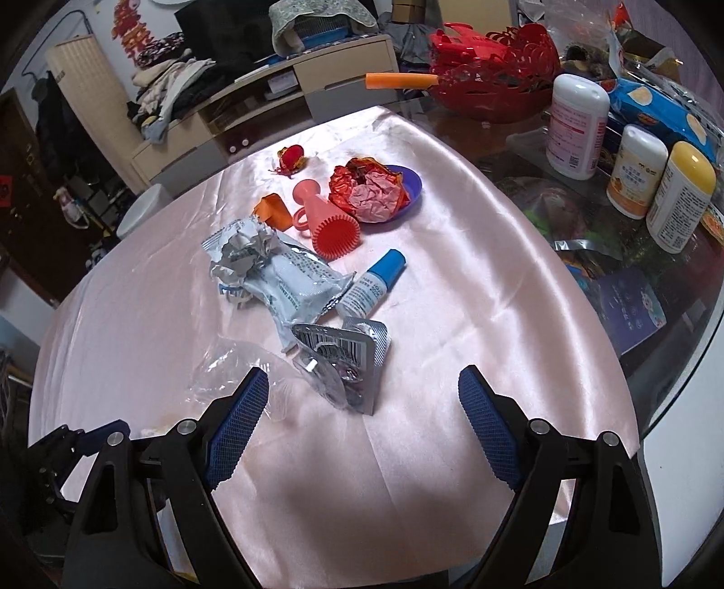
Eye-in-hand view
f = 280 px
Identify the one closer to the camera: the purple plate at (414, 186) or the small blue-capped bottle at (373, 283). The small blue-capped bottle
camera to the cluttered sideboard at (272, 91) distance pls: Approx. 1096 mm
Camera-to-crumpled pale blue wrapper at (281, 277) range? Approx. 184 mm
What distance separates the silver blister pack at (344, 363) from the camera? Approx. 120 mm
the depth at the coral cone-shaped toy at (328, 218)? Approx. 189 mm
